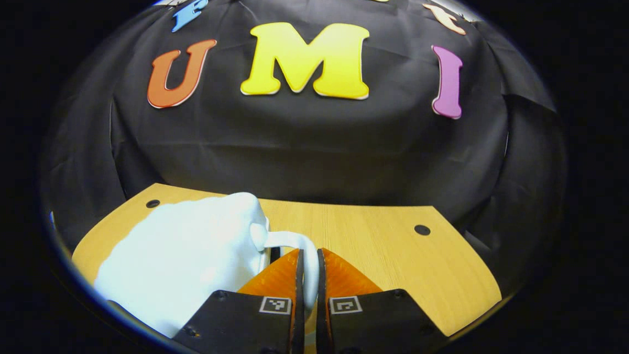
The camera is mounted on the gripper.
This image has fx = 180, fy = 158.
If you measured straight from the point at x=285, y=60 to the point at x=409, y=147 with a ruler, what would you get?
Roughly 17.0 inches

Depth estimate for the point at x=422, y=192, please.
Roughly 19.8 inches

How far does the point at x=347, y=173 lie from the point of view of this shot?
Roughly 18.7 inches

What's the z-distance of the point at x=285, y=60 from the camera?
Roughly 13.7 inches

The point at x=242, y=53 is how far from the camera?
Roughly 13.2 inches

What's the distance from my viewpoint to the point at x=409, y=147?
Roughly 17.3 inches

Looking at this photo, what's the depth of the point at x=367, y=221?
Roughly 17.3 inches

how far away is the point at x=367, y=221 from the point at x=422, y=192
Roughly 9.5 inches

